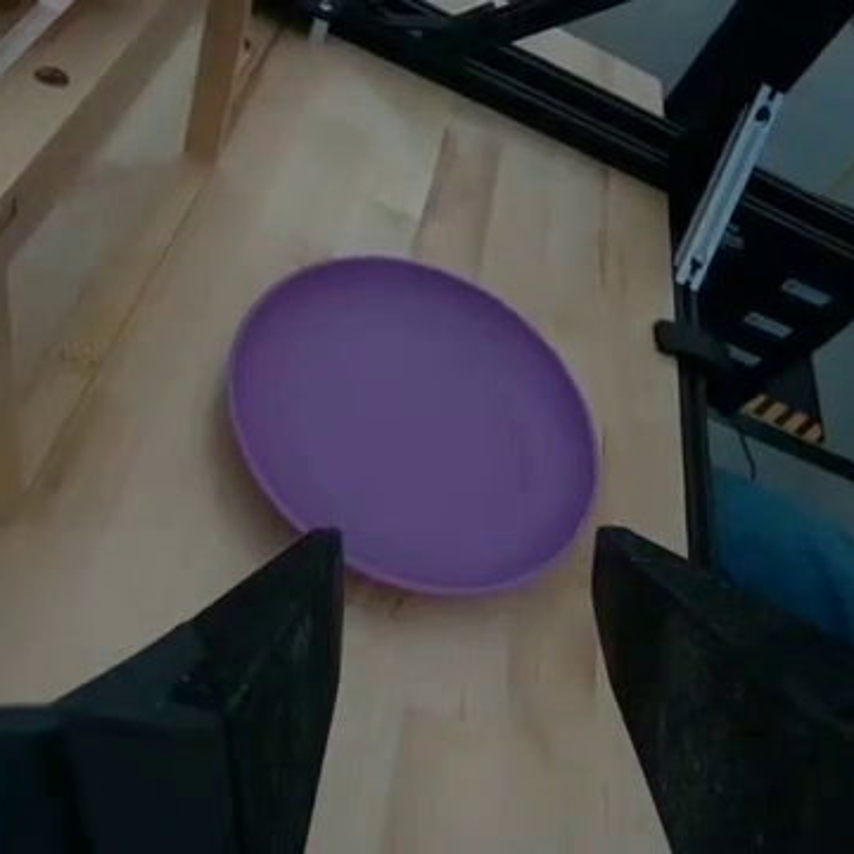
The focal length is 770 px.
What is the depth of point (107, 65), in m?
0.225
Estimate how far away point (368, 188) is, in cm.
50.7
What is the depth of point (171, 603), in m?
0.318
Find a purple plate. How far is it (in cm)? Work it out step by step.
Pixel: (411, 416)
Edge pixels: (254, 306), (571, 543)
Apparent size = √((571 - 254)² + (543 - 306)²) = 396 px
Actual size ≈ 19.9 cm
Depth = focal length × actual size / apparent size = 770 × 19.9 / 396 = 38.7 cm
